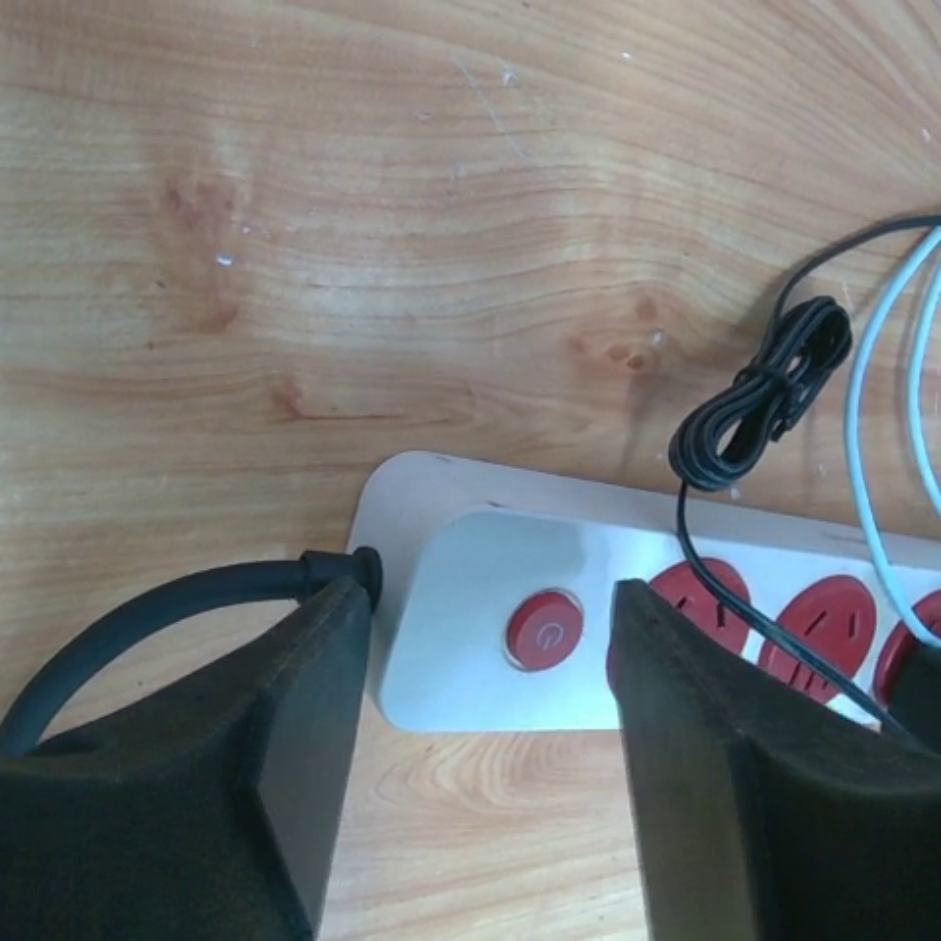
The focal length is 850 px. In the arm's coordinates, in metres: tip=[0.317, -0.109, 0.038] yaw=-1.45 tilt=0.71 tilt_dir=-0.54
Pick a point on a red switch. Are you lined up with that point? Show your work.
Red switch: at (544, 632)
Spot straight below the gripper: (489, 584)
Offset right in the image ≈ 0.011 m
Offset up in the image ≈ -0.011 m
Image right, in the arm's axes = (cos(yaw), sin(yaw)) = (cos(-1.45), sin(-1.45)) = (0.121, -0.993)
Image up, in the arm's axes = (-sin(yaw), cos(yaw)) = (0.993, 0.121)
Move = offset right · image right + offset up · image up = 0.011 · (0.121, -0.993) + (-0.011) · (0.993, 0.121) = (-0.010, -0.012) m
Goal = tip + move = (0.317, -0.109) + (-0.010, -0.012) = (0.307, -0.121) m
Length of the move = √((-0.010)² + (-0.012)²) = 0.016 m
Lined up (within 0.02 m)? 0.016 < 0.02, so yes
